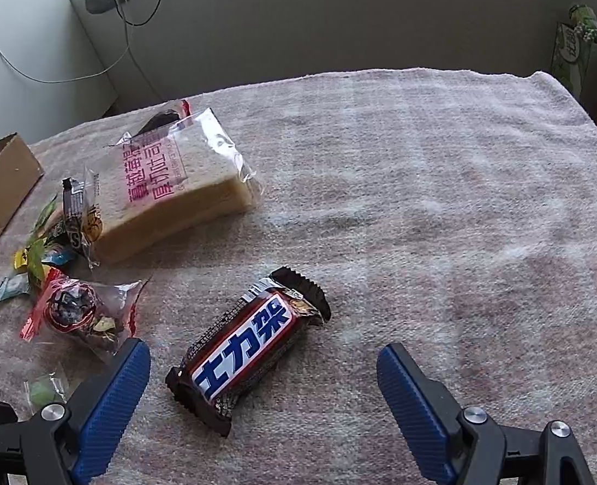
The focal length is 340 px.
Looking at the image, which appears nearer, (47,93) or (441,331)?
(441,331)

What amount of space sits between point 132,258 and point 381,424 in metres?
0.176

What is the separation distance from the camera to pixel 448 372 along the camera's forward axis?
0.128 metres

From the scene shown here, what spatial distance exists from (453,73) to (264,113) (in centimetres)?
20.0

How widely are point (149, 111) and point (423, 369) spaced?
1.216 feet

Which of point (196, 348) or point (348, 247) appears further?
point (348, 247)

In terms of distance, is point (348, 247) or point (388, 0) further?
point (388, 0)

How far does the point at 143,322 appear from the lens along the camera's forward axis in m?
0.168

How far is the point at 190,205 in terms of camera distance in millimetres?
192

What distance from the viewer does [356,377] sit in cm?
13.5

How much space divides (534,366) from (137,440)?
7.46 inches

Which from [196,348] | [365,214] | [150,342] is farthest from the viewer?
[365,214]

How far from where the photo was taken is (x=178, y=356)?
0.153 meters

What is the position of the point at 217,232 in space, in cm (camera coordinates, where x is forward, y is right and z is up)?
(20.4, -5.0, 0.6)

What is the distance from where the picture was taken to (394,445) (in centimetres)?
11.4

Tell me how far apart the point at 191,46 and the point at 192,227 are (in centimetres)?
63.3

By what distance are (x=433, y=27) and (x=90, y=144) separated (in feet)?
2.209

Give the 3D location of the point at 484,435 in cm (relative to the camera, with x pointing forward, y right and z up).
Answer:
(6.4, 4.7, -4.6)

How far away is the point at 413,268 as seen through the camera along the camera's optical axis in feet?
0.538

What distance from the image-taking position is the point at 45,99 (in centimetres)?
50.6

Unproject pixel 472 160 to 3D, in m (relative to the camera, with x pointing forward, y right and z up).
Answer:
(0.209, 0.123, 0.057)

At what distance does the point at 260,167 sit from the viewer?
9.34 inches

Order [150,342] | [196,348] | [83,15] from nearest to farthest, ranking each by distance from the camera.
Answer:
[196,348]
[150,342]
[83,15]
